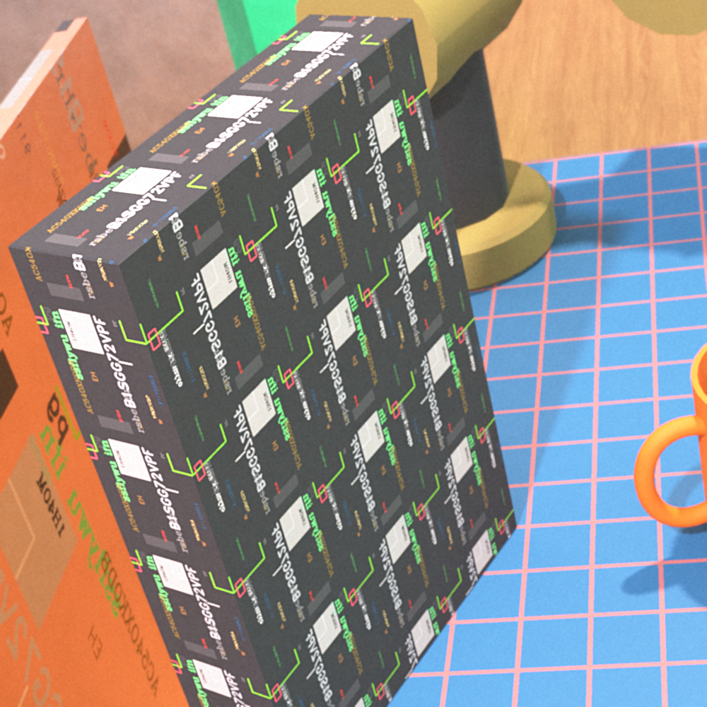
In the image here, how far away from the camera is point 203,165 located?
0.583 metres

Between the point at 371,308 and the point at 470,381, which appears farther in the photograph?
the point at 470,381

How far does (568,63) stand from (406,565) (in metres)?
2.151

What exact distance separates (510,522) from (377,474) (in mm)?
143

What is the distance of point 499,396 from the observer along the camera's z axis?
92.2 cm

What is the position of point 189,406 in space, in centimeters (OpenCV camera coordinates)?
(-6.2, 2.0, 57.6)

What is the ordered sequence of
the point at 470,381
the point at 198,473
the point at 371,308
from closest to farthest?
1. the point at 198,473
2. the point at 371,308
3. the point at 470,381

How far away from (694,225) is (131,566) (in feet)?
1.574

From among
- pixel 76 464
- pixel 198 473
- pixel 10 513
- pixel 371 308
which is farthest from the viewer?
pixel 76 464

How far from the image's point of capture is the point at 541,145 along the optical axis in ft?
8.255

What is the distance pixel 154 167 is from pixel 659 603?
0.341 m

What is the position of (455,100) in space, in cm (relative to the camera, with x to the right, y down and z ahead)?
(6.6, -16.3, 98.2)

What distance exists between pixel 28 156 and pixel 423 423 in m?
0.437

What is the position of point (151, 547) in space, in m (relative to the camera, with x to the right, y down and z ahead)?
(-0.084, 0.080, 0.632)

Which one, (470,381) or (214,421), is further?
(470,381)

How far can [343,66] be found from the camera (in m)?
0.633

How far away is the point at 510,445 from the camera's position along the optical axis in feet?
2.888

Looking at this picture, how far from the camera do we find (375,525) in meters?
0.699

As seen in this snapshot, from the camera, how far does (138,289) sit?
0.542m

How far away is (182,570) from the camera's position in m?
0.629

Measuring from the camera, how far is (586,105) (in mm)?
2601

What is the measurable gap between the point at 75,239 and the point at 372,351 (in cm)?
16.9
